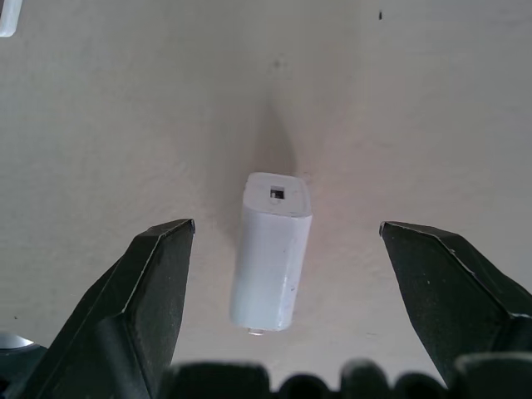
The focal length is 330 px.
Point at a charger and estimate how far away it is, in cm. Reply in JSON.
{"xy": [272, 249], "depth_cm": 10.9}
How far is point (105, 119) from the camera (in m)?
0.13
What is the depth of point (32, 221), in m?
0.16
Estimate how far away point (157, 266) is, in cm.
7.1
